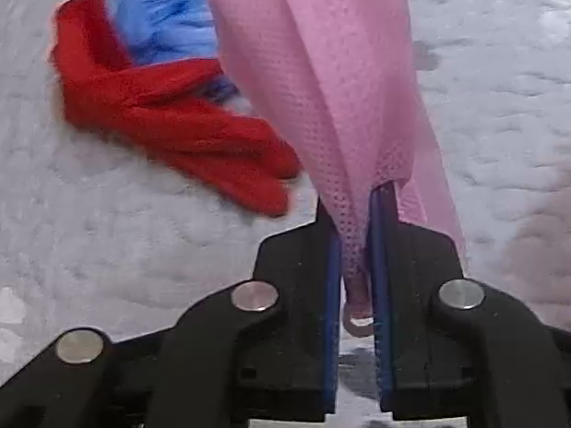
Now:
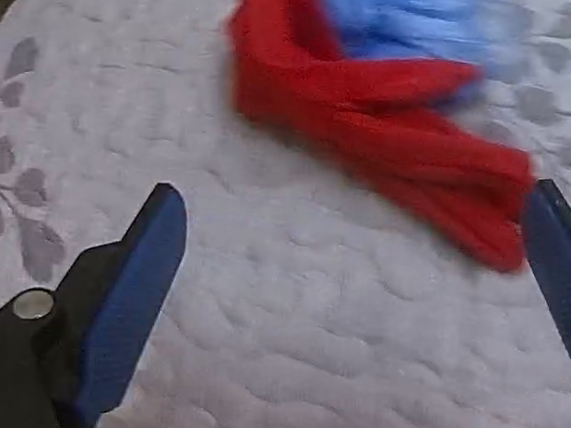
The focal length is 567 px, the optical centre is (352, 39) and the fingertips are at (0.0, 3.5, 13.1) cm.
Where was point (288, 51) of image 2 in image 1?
[89, 68]
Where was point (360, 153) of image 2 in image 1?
[151, 139]
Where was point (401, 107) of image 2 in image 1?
[175, 99]
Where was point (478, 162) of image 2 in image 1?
[235, 133]
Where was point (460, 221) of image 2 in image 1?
[231, 181]
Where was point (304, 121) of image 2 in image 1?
[108, 120]
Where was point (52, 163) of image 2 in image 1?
out of view
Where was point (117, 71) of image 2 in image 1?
out of view
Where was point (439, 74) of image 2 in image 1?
[196, 70]
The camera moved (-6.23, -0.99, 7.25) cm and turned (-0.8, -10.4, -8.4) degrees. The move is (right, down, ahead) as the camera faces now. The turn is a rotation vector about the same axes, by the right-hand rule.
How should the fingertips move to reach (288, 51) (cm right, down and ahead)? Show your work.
Match in image 1: (89, 68)
Lens distortion: too large to triangulate
Depth ≈ 22.4 cm
Right of the camera = (x - centre x) × depth / focal length = (288 - 352) × 22.4 / 567 = -2.5 cm
Down from the camera = (y - centre y) × depth / focal length = (51 - 39) × 22.4 / 567 = 0.5 cm
From the fingertips = (right, down, depth) - fingertips = (-2.5, 0.5, 22.4) - (0.0, 3.5, 13.1) = (-2.5, -3.0, 9.3) cm
Between the fingers? no
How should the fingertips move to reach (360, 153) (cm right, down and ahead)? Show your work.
Match in image 1: (151, 139)
Lens distortion: too large to triangulate
Depth ≈ 22.0 cm
Right of the camera = (x - centre x) × depth / focal length = (360 - 352) × 22.0 / 567 = 0.3 cm
Down from the camera = (y - centre y) × depth / focal length = (153 - 39) × 22.0 / 567 = 4.4 cm
From the fingertips = (right, down, depth) - fingertips = (0.3, 4.4, 22.0) - (0.0, 3.5, 13.1) = (0.3, 0.9, 8.9) cm
Between the fingers? no
